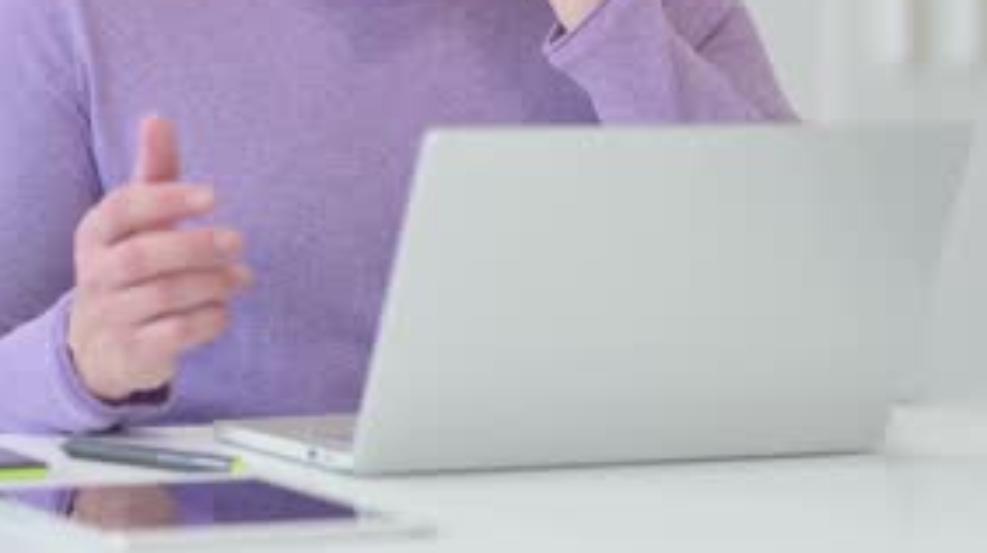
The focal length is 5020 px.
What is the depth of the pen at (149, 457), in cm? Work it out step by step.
Edge pixels: (61, 444), (235, 465)
Actual span parallel to the image plane ≈ 10.0 cm
Span in the image = √((235 − 61)² + (465 − 444)²) = 175 px
Distance = focal length × actual span ÷ span in the image = 5020 × 10.0 ÷ 175 = 286.9 cm
